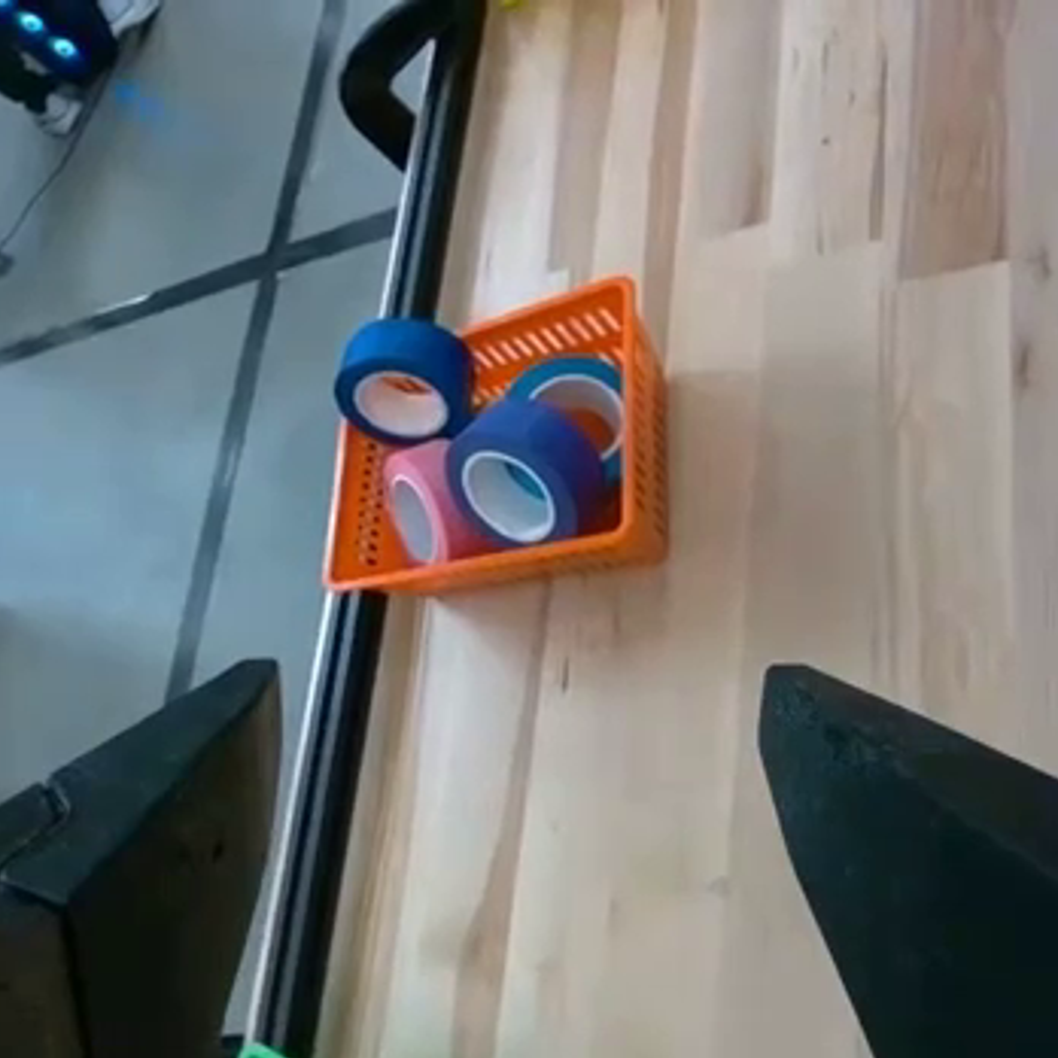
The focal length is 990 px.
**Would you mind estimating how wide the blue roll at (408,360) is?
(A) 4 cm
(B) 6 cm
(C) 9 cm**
(B)

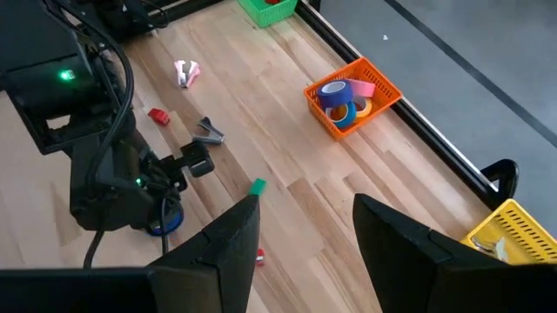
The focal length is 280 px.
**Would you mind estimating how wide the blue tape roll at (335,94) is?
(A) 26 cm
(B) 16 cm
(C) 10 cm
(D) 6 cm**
(D)

